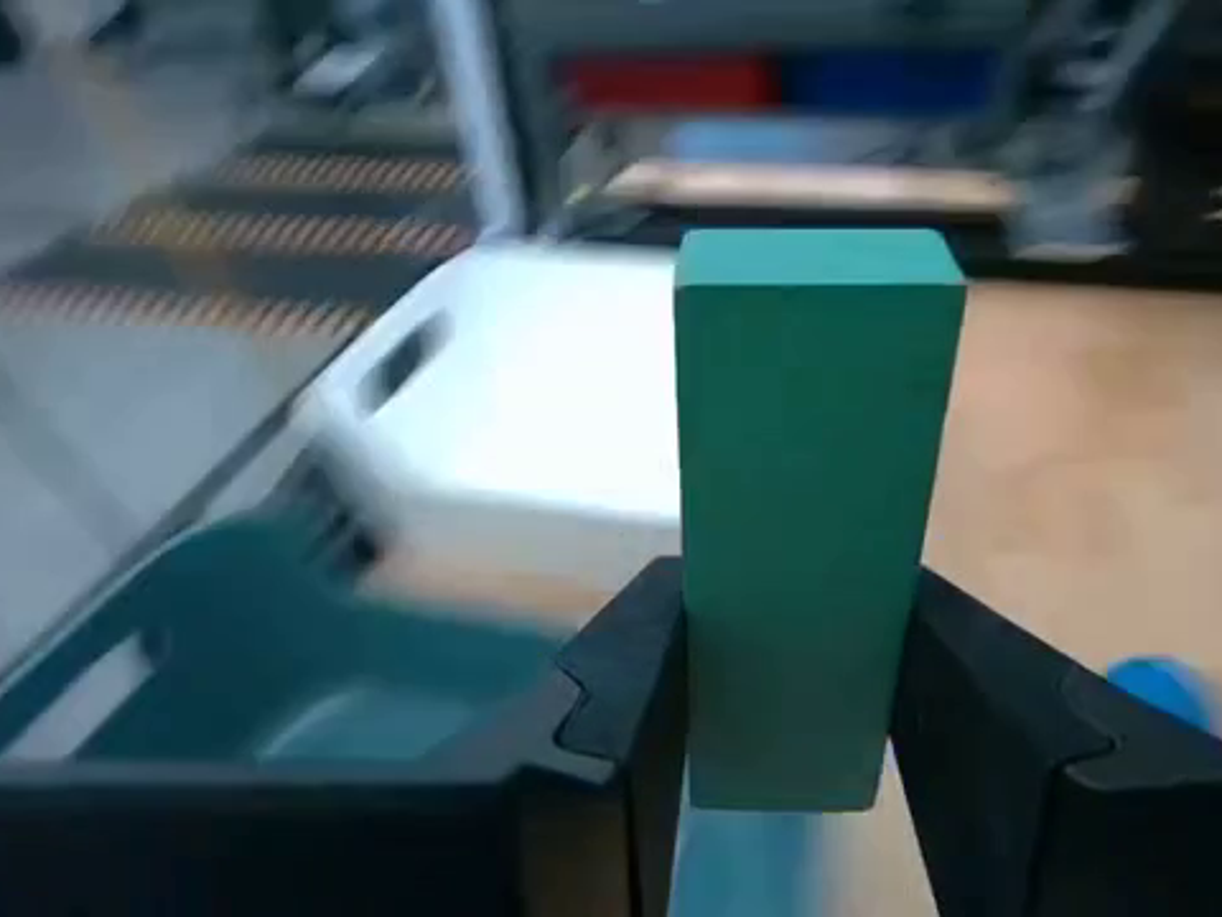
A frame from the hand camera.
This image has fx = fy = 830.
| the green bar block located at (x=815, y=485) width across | 2.4 cm. |
